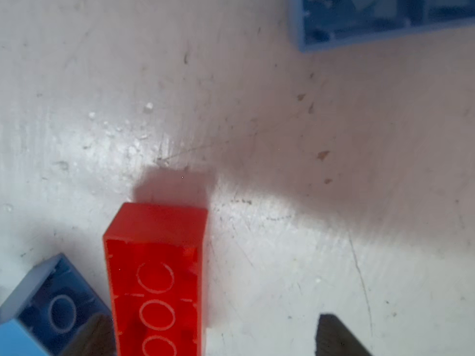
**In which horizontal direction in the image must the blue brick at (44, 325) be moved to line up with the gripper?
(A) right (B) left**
A

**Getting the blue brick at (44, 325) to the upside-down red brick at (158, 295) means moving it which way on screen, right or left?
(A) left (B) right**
B

